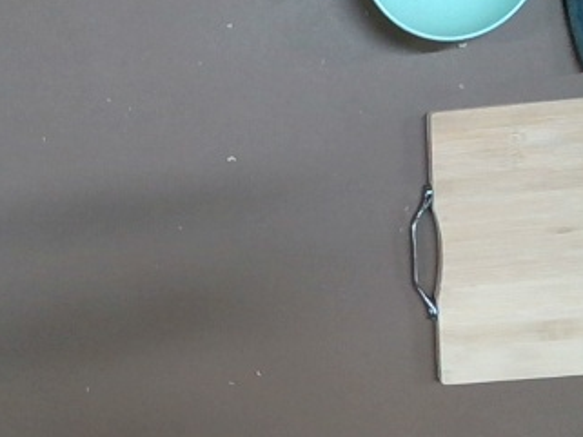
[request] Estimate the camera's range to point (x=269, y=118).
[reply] ~58.1 cm
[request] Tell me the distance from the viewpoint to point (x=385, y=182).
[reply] ~59.4 cm
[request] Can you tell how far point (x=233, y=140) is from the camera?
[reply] ~58.4 cm
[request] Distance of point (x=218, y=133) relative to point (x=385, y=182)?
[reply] ~14.5 cm
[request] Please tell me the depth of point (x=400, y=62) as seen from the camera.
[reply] ~57.5 cm
